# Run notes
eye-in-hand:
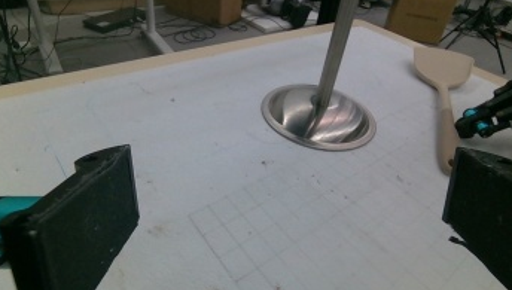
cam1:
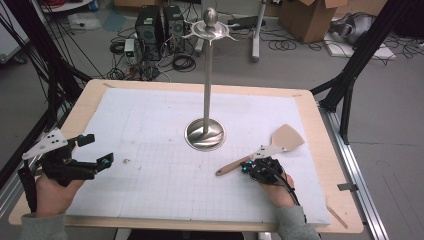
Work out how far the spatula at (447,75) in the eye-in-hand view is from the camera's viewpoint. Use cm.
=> 53.8 centimetres
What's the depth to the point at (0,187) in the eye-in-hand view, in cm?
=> 28.2 centimetres
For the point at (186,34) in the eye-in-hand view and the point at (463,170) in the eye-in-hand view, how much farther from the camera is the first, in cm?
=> 210.7 centimetres
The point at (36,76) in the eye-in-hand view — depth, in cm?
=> 155.4 centimetres
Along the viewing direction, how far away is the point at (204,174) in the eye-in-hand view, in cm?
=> 32.1 centimetres
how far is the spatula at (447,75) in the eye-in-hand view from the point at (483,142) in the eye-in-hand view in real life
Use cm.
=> 16.5 centimetres
